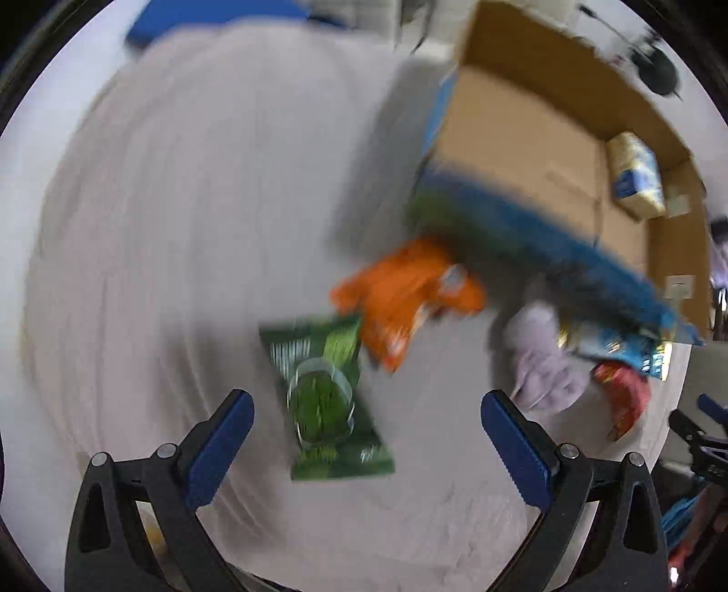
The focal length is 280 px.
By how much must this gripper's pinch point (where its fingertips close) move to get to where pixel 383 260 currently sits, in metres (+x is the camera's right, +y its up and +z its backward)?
(0.013, 0.072, -0.084)

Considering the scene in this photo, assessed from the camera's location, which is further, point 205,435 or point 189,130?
point 189,130

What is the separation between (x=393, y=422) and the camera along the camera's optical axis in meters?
0.213

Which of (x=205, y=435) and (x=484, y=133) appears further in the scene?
(x=484, y=133)

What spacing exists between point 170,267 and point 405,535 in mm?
346

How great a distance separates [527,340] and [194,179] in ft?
1.099

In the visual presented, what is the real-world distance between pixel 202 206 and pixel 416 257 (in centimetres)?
19.7

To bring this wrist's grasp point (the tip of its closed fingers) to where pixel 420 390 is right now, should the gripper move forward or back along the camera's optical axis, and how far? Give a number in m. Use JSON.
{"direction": "forward", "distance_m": 0.084}

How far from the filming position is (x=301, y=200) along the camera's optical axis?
21.6cm

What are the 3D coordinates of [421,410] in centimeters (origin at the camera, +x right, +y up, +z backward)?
(4.4, -8.4, -21.4)

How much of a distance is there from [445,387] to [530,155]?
0.779 feet

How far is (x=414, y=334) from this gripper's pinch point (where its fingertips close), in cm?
9.3

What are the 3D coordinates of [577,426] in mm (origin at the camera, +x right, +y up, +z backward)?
(223, -125, -213)

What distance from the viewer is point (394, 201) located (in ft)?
0.712

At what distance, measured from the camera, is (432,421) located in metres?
0.214

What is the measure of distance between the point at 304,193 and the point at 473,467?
28.4cm

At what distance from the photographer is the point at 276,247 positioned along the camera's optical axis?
21.5cm

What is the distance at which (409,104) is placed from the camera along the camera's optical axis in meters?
0.218

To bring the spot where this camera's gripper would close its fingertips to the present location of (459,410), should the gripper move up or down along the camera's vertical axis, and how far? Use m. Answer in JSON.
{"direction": "down", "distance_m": 0.050}

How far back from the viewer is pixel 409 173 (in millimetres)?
217

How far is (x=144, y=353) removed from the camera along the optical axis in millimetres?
210

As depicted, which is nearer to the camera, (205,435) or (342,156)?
(205,435)

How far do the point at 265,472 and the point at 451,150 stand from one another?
332 millimetres

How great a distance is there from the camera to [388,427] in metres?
0.213

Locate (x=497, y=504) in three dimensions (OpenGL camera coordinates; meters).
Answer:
(0.134, -0.201, -0.211)
